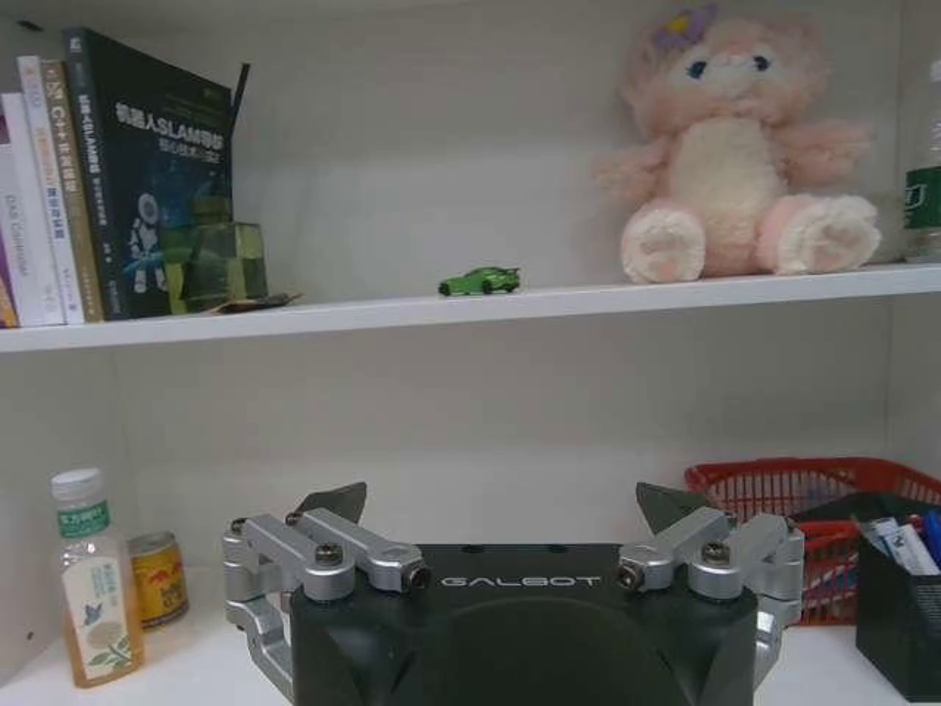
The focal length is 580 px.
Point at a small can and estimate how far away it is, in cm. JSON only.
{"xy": [156, 577], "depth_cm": 63.1}
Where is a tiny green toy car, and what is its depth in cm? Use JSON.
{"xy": [478, 280], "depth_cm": 52.5}
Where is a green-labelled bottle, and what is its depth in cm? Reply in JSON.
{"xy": [91, 596], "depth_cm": 54.1}
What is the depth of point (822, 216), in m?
0.451
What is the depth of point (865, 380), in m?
0.686
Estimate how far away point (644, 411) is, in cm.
70.9
